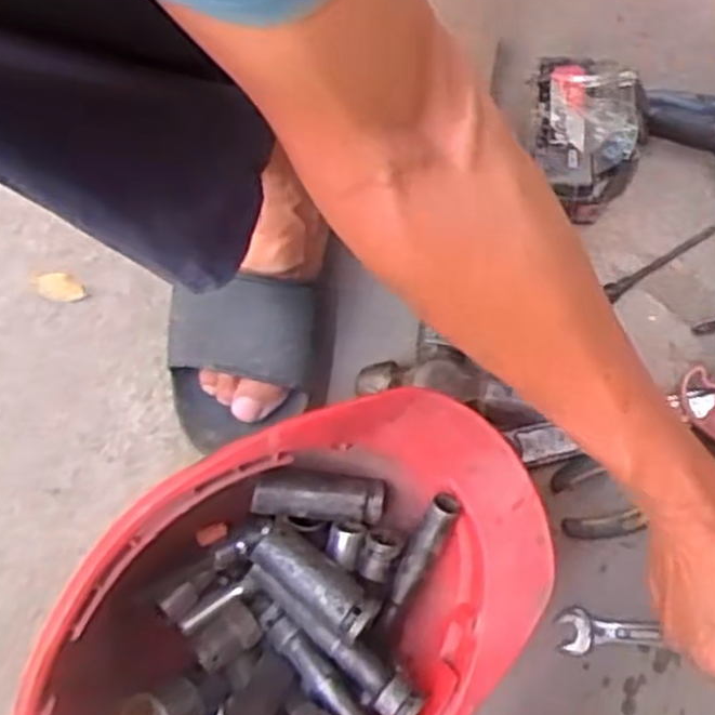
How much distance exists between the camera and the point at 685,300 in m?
0.61

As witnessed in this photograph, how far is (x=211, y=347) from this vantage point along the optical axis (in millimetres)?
624

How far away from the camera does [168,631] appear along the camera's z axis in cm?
57.7

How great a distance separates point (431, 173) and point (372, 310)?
1.065 feet

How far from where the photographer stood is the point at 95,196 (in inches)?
14.62

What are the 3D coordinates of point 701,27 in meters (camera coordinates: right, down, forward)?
(0.287, -0.277, 0.658)

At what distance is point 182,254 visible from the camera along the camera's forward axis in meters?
0.42

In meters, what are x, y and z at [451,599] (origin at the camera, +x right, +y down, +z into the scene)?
(0.062, 0.144, 0.557)

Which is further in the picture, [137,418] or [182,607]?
[137,418]

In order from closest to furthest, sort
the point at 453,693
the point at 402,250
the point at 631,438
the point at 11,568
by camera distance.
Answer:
the point at 402,250, the point at 631,438, the point at 453,693, the point at 11,568

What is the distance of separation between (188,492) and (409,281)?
7.07 inches

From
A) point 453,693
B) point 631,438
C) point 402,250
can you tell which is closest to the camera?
point 402,250

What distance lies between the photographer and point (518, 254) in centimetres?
36.6

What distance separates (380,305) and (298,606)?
0.22 meters

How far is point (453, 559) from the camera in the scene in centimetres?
55.3

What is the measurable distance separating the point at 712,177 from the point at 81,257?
48.9cm

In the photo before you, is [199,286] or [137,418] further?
[137,418]

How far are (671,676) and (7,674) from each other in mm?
433

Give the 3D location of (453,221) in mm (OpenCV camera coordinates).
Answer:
(40, -57, 352)

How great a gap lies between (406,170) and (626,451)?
0.599 feet

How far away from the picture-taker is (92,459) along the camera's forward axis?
669 millimetres

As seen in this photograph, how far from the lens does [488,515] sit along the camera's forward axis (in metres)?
0.52

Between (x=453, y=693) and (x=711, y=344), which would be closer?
(x=453, y=693)
